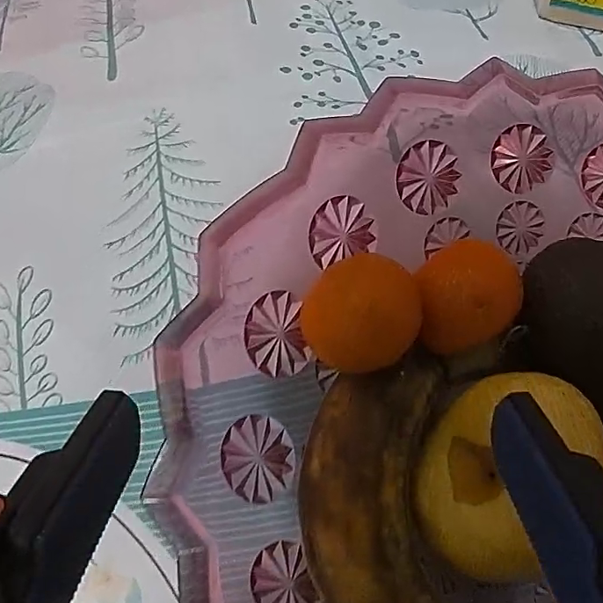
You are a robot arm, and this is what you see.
direction to move the orange near (x=363, y=302) to reach the yellow fruit near (x=466, y=513), left or right: right
For the yellow fruit near (x=466, y=513) to get to the browned banana, it must be dragged across the image to the left.
The side of the image the yellow fruit near (x=466, y=513) must move toward to reach the dark avocado is the right.
Vertical direction in the photo, the browned banana to the dark avocado: up.
Sliding the yellow fruit near (x=466, y=513) over to the orange near (x=363, y=302) would move it in the image in this vertical direction: up.
